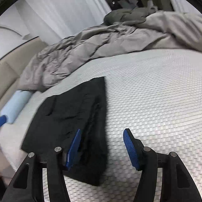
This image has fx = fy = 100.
Which of the surface at (123, 79) or the rumpled grey duvet located at (97, 46) is the shorter distance from the camera?
The surface at (123, 79).
The surface at (135, 135): less than 0.12 m from camera? Reply YES or NO.
NO.
depth from camera for the surface at (41, 34)
Approximately 1.29 m.
What's the range from the camera to the surface at (76, 73)?
Approximately 0.52 m.
Tell me how far into the scene the surface at (154, 67) sits, measured from the camera.
Approximately 0.26 m.
